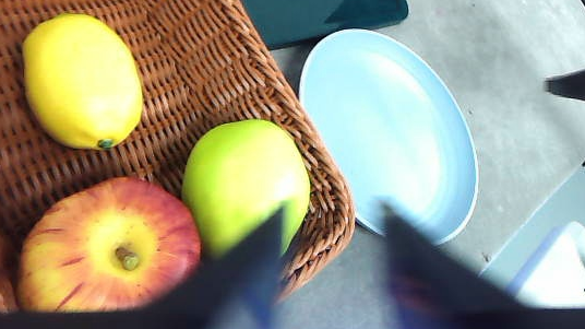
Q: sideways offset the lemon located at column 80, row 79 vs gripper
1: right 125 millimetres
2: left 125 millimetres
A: 2
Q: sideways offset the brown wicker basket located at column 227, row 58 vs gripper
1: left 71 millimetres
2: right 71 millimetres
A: 1
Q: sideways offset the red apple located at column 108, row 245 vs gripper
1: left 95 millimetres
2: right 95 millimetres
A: 1
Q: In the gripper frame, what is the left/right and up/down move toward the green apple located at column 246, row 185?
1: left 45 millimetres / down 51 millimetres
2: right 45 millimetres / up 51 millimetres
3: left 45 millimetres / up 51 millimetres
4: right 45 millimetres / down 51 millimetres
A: 1
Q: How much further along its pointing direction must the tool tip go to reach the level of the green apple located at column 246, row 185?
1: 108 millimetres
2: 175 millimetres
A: 1
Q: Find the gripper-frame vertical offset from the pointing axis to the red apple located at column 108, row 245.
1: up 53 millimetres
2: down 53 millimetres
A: 2
